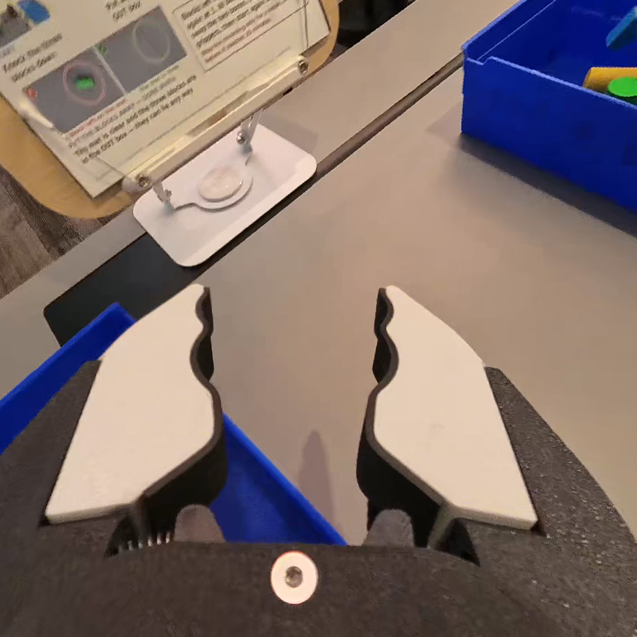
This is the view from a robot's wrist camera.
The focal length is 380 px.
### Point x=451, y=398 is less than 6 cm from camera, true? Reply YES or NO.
NO.

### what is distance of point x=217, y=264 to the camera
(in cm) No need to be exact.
~45 cm.

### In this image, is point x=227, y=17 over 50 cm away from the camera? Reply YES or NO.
NO.

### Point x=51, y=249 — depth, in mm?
~1562 mm.

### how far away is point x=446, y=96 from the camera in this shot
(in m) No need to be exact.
~0.52 m.

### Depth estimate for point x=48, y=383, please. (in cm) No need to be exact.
~30 cm.

